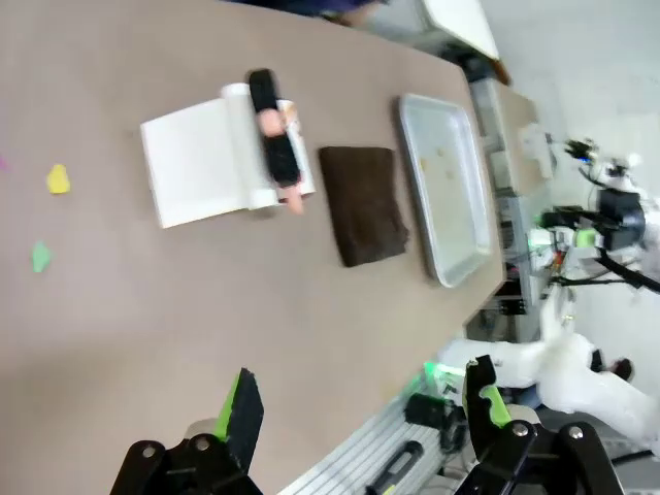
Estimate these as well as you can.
Is point [578, 325] nearer to the camera than point [299, 296], or the other way round?
Options: point [299, 296] | point [578, 325]
-> point [299, 296]
Say the depth of point [634, 307].
Options: 105.9 in | 60.8 in
-> 105.9 in
Report the point-to-point distance between point [401, 340] and point [299, 296].
Options: 9.1 in | 15.0 in
-> 9.1 in
Tell me how far into the scene point [401, 340] sits, measured from the camera.
Options: 15.3 in | 23.1 in | 35.1 in | 10.1 in
-> 23.1 in
How far back from the lens is point [93, 109]?
Options: 10.7 in | 5.4 in | 7.6 in
-> 10.7 in
Estimate depth: point [70, 396].
Options: 33.7 in | 18.1 in | 5.2 in | 9.7 in
-> 9.7 in
Give the depth of point [505, 443] relative to the camera.
Options: 6.9 in | 3.2 in | 1.5 in
-> 3.2 in
